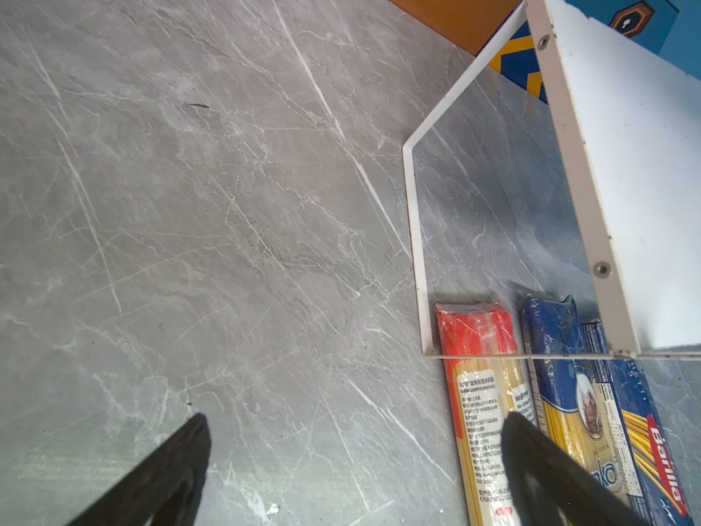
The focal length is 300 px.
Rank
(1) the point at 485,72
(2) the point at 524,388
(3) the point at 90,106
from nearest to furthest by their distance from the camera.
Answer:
(3) the point at 90,106 → (2) the point at 524,388 → (1) the point at 485,72

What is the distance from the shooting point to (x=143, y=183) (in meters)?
0.23

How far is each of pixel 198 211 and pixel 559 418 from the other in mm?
366

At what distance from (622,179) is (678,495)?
341mm

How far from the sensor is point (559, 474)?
0.233 feet

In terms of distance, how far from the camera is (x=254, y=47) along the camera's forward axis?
28.9 cm

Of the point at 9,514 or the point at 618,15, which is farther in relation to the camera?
the point at 618,15

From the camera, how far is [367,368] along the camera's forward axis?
252 mm

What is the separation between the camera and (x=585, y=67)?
172 millimetres

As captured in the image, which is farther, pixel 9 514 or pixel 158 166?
pixel 158 166

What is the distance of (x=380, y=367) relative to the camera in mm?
256

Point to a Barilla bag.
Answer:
(654, 451)

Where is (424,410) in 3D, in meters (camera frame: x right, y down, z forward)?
(0.065, 0.120, 0.261)

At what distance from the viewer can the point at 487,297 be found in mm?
320

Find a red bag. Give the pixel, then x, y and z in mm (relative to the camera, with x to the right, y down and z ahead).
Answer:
(483, 392), at (113, 102, 252)

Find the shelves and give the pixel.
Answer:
[682, 205]

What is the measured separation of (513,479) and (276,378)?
0.563 feet

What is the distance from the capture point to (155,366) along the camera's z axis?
0.660 feet

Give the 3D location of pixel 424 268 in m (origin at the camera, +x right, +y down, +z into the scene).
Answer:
(0.074, 0.005, 0.299)
